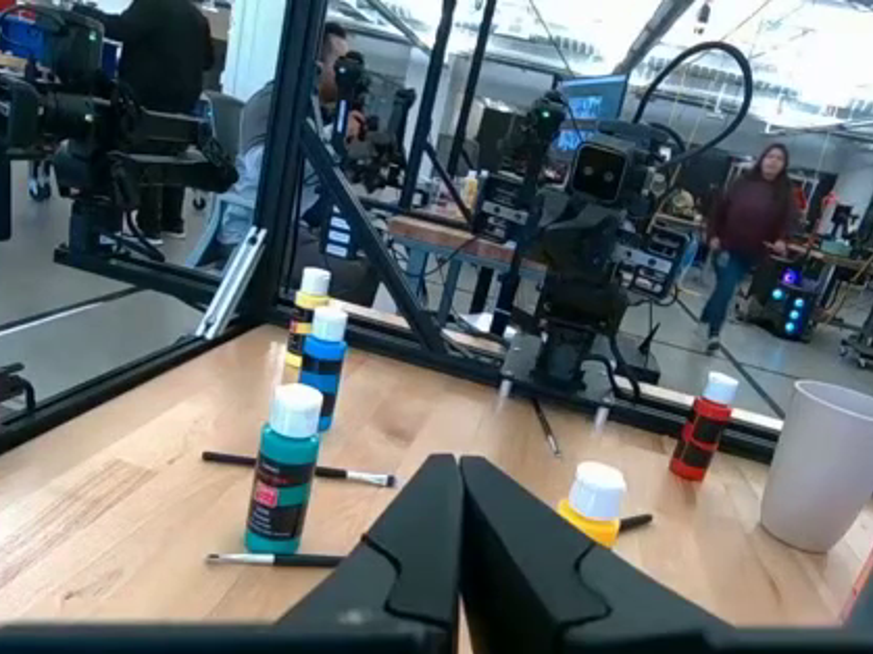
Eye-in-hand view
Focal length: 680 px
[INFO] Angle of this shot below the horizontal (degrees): 15 degrees
